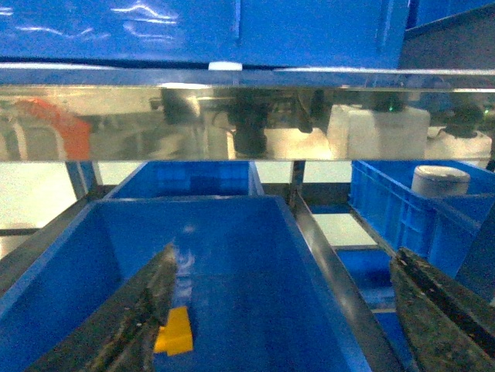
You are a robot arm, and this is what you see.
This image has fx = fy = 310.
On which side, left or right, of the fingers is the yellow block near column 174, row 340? Left.
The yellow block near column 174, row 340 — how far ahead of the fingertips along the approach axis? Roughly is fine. 21 cm.
